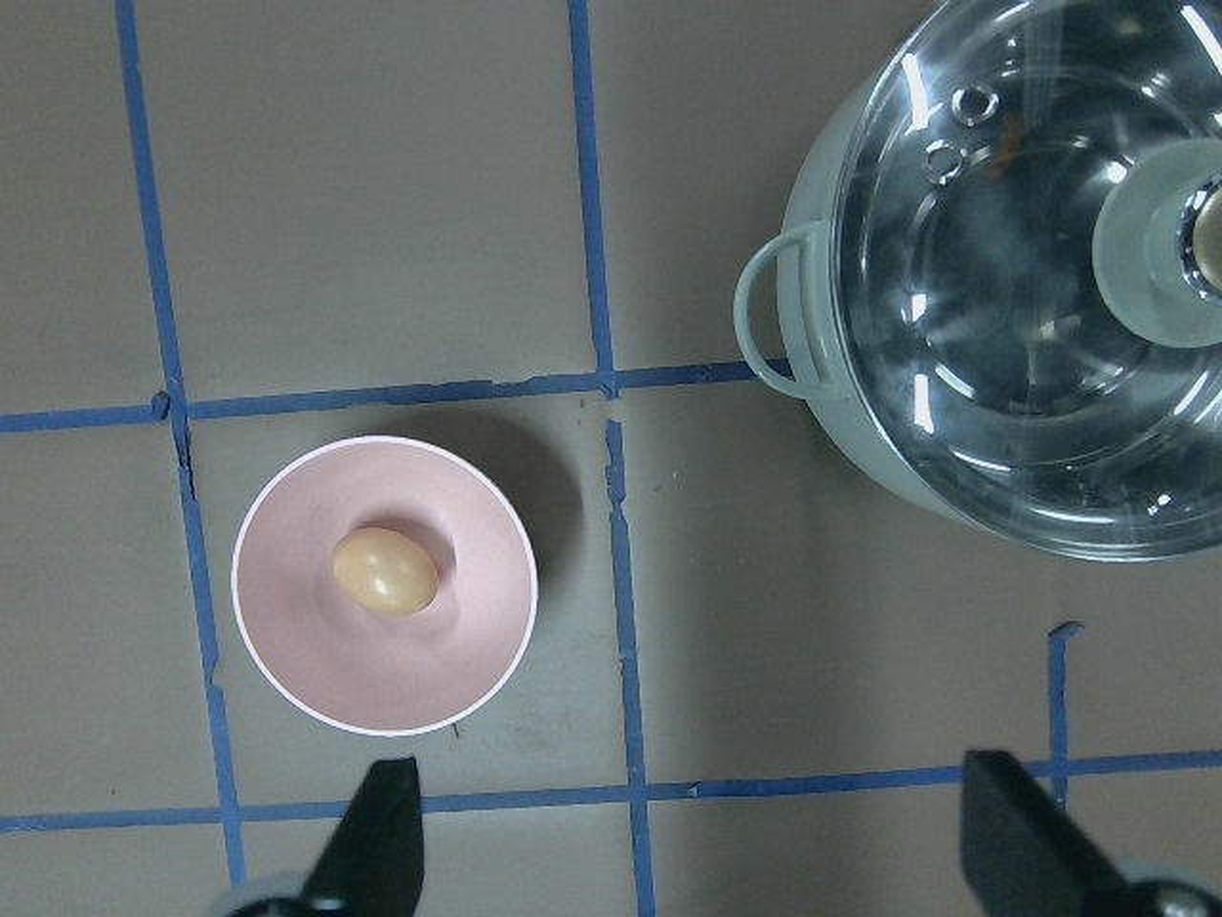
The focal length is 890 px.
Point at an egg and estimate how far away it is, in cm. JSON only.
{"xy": [388, 572], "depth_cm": 45.7}
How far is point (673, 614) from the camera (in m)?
0.494
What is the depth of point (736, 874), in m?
0.512
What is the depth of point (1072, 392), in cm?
42.2
